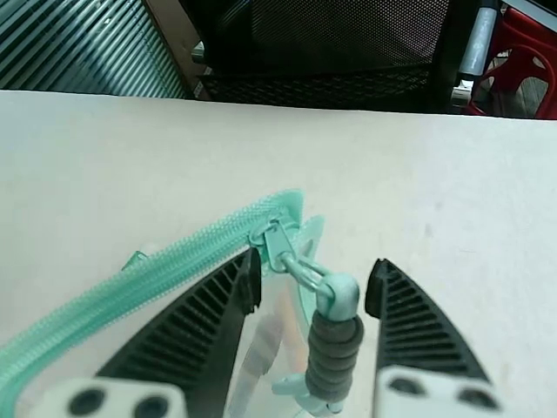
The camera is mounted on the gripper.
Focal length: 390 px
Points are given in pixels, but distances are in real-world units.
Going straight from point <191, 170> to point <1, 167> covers 20.0 cm.
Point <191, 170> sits 37.1 cm from the camera.
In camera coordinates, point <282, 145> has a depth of 37.3 cm.
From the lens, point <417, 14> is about 58.3 cm away.
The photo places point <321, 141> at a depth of 37.2 cm.
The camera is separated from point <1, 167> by 39.6 cm.
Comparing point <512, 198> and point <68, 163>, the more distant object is point <68, 163>.
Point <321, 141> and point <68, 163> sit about 25.0 cm from each other.
